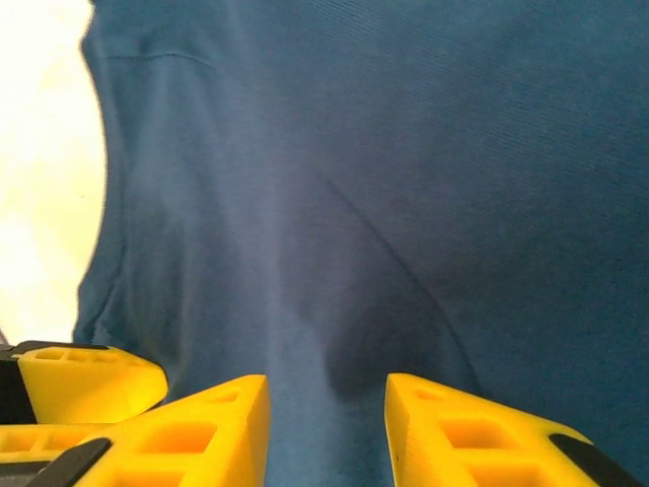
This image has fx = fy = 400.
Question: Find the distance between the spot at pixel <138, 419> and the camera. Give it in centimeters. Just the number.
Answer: 7.0

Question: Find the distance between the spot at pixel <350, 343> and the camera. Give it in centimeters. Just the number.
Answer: 12.5

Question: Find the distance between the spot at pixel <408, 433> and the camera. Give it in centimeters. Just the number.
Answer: 7.1

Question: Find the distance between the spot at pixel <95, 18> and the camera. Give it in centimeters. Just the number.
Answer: 20.3

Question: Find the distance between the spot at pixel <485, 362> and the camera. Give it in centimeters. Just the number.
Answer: 10.0

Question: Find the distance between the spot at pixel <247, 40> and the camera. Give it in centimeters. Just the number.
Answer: 14.0

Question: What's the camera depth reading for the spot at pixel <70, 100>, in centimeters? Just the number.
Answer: 23.4

